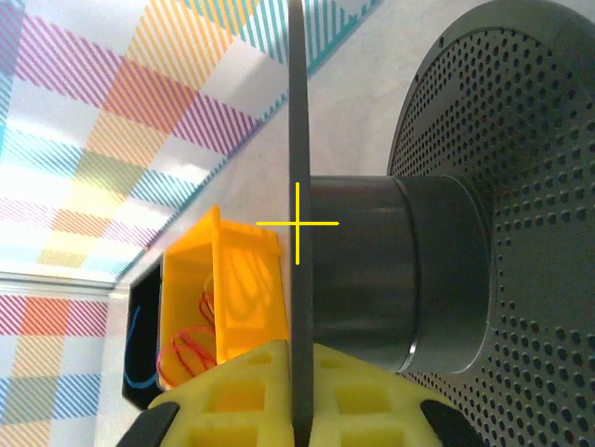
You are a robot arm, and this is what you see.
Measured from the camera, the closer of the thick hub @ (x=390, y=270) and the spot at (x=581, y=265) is the spot at (x=581, y=265).
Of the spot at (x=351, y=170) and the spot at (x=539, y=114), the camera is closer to the spot at (x=539, y=114).
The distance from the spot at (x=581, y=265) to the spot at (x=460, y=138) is 6.7 cm.
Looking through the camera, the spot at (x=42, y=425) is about 75.6 cm away.
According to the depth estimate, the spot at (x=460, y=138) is 13.9 cm from the camera.
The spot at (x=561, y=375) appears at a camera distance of 9.3 cm.
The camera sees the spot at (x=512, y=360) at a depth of 11.1 cm.
